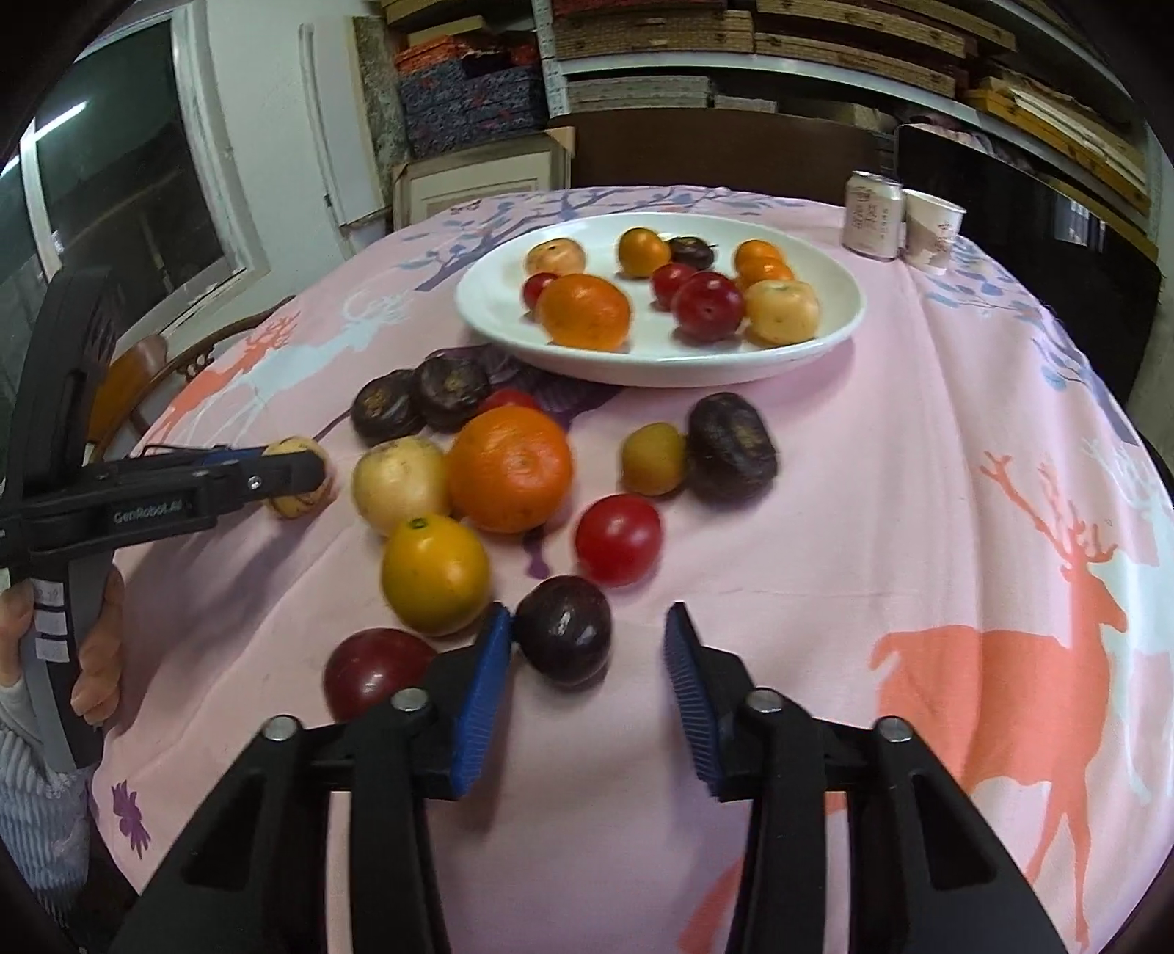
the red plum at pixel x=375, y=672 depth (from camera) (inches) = 4
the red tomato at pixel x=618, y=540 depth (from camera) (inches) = 5
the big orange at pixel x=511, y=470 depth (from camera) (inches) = 6
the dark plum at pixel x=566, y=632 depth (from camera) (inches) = 4
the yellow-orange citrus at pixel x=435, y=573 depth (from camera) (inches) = 5
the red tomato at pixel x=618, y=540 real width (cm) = 3
